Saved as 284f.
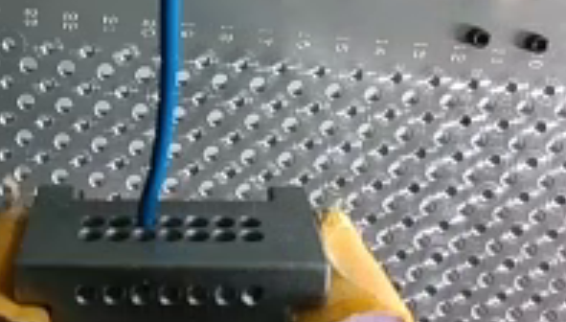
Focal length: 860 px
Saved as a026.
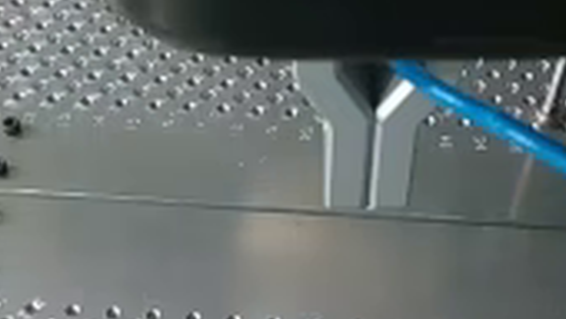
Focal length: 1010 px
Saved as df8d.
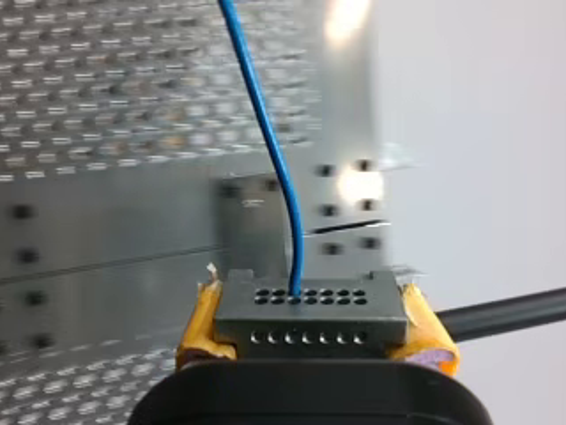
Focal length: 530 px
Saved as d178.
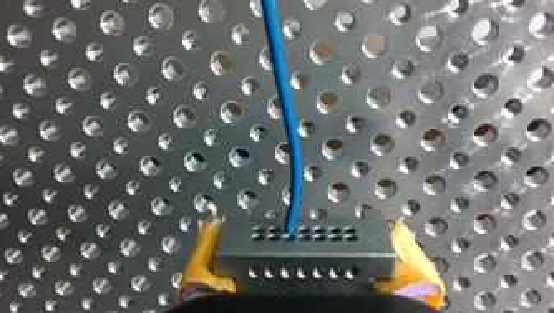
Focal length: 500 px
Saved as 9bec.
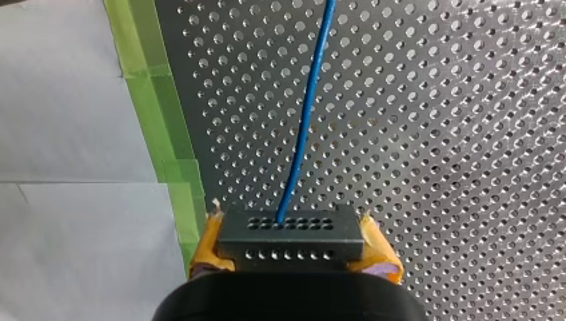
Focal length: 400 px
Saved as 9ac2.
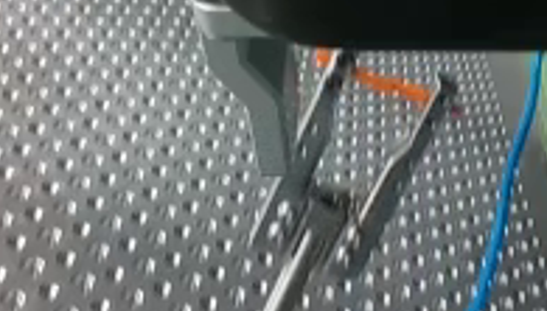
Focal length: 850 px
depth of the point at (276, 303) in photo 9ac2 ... 24.4 centimetres.
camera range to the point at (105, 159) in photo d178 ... 22.3 centimetres.
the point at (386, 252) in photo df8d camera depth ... 41.1 centimetres.
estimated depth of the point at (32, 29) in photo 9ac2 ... 50.4 centimetres.
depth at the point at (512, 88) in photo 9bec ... 38.2 centimetres.
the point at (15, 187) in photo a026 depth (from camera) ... 55.0 centimetres.
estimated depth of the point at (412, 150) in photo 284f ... 47.6 centimetres.
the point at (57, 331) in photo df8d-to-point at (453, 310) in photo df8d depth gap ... 9.1 centimetres.
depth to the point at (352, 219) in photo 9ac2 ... 22.9 centimetres.
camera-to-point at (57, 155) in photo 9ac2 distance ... 41.6 centimetres.
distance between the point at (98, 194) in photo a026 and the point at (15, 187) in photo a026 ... 4.5 centimetres.
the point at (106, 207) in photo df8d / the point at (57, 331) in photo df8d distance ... 9.4 centimetres.
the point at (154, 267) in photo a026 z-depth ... 51.9 centimetres.
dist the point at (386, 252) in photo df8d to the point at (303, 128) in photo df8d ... 11.5 centimetres.
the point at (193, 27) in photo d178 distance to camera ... 19.6 centimetres.
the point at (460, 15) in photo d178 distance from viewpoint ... 18.2 centimetres.
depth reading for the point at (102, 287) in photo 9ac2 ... 35.5 centimetres.
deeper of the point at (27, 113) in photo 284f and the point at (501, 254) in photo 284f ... The point at (501, 254) in photo 284f.
